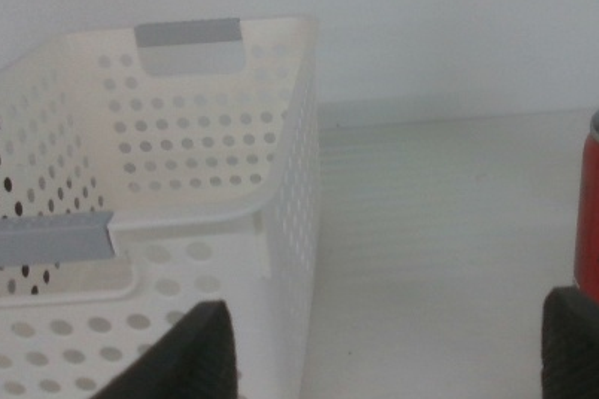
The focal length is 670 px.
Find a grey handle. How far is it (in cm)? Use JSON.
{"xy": [188, 34], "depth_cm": 44.7}
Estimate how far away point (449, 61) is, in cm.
61.0
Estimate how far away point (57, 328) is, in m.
0.240
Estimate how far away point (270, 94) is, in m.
0.467
